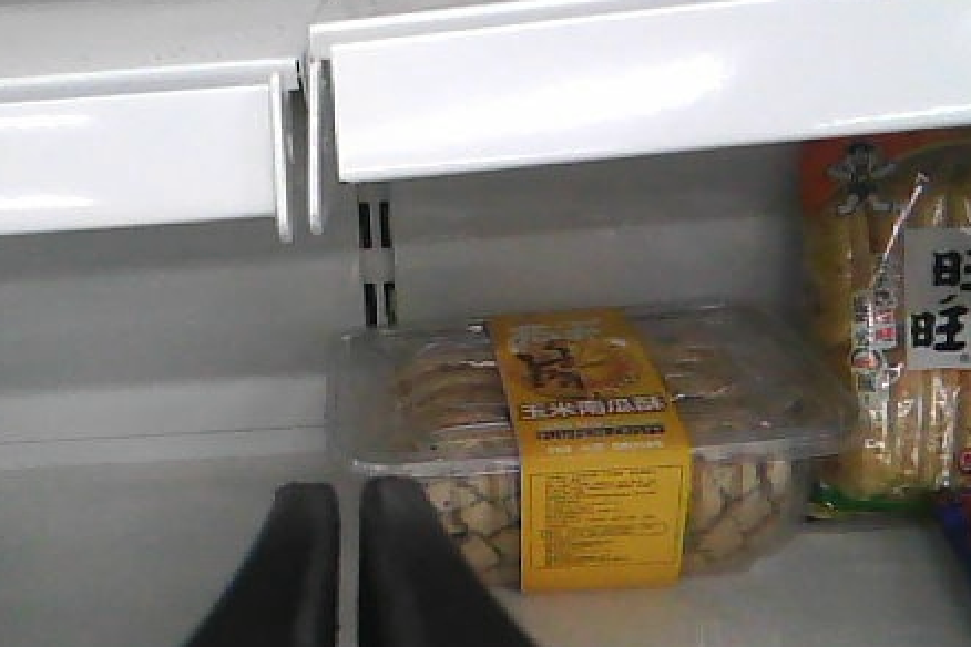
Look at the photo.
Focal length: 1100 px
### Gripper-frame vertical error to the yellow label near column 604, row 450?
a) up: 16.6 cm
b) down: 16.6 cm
b) down: 16.6 cm

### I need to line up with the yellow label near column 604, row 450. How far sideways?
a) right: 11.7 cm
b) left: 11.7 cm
a) right: 11.7 cm

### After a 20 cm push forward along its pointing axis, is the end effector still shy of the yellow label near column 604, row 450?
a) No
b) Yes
b) Yes

